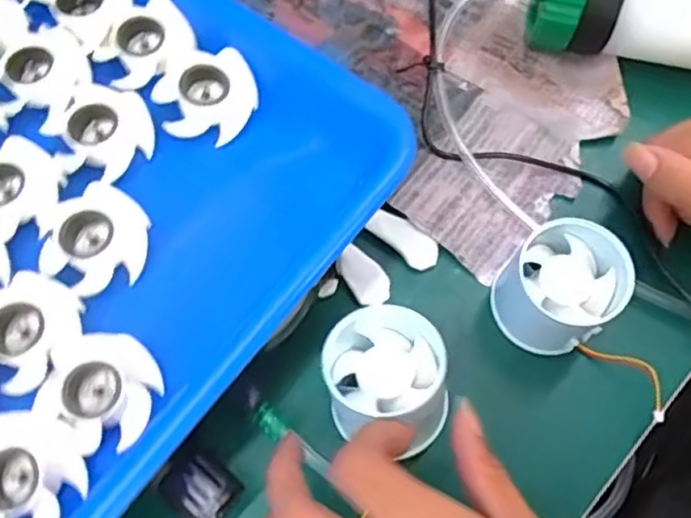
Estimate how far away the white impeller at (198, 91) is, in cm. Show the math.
Edge pixels: (151, 97), (258, 97)
True size ≈ 4.9 cm
Apparent size = 258 − 151 = 107 px
Focal length ≈ 640 px
Distance = focal length × true size / apparent size = 640 × 4.9 / 107 = 29.3 cm
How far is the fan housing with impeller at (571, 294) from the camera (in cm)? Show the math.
Edge pixels: (611, 231), (514, 344)
True size ≈ 7.2 cm
Apparent size = √((611 − 514)² + (344 − 231)²) = 149 px
Distance = focal length × true size / apparent size = 640 × 7.2 / 149 = 30.9 cm
